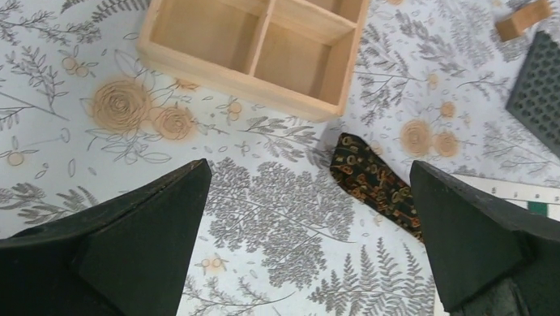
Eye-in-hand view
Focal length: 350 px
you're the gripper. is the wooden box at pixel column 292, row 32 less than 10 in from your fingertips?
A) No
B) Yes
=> B) Yes
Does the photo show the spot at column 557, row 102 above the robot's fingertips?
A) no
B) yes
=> B) yes
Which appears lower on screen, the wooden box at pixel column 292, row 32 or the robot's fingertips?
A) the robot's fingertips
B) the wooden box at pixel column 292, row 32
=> A) the robot's fingertips
